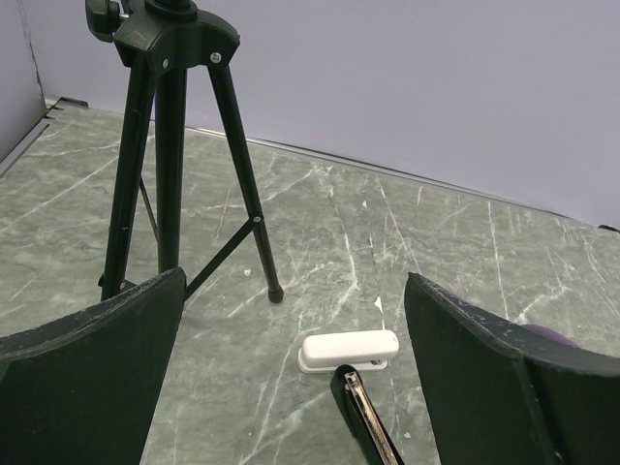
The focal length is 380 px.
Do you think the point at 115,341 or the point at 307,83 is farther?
the point at 307,83

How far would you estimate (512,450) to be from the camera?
0.240ft

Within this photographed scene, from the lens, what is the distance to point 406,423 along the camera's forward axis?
0.402m

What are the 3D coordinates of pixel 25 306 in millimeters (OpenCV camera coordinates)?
(-286, 72, 379)

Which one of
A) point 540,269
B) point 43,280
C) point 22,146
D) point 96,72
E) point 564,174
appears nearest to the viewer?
point 43,280

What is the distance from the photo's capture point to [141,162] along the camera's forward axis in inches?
8.72

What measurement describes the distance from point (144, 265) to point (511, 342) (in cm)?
44.0

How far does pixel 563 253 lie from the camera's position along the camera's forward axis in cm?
70.2

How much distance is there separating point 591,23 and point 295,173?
19.38 inches

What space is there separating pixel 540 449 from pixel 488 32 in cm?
64.8

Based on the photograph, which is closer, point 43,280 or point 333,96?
point 43,280

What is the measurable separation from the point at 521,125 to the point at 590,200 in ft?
0.876

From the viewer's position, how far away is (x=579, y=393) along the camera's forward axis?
0.176ft

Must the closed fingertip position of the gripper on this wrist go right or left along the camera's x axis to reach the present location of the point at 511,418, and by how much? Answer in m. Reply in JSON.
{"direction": "right", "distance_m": 0.044}

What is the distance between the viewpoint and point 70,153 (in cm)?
53.8

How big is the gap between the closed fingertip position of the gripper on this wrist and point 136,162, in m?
0.131

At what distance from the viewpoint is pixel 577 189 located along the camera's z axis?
0.767 metres

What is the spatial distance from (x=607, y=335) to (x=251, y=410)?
1.844 ft

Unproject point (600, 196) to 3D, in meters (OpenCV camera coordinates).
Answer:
(0.603, -0.080, 0.776)

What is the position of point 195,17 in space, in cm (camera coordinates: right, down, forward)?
(-6.1, -11.7, 20.2)

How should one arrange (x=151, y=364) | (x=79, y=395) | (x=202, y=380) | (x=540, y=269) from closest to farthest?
(x=79, y=395) → (x=151, y=364) → (x=202, y=380) → (x=540, y=269)

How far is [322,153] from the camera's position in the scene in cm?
71.5

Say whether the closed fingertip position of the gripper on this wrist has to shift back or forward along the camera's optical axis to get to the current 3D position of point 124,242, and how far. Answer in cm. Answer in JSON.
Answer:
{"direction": "forward", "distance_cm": 9.2}

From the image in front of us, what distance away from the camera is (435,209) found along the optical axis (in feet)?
2.244

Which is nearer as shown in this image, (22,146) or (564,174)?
(22,146)

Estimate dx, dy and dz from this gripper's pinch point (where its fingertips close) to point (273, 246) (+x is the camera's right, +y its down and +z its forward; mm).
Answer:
(-42, -2, 372)

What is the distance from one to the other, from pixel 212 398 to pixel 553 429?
359 millimetres
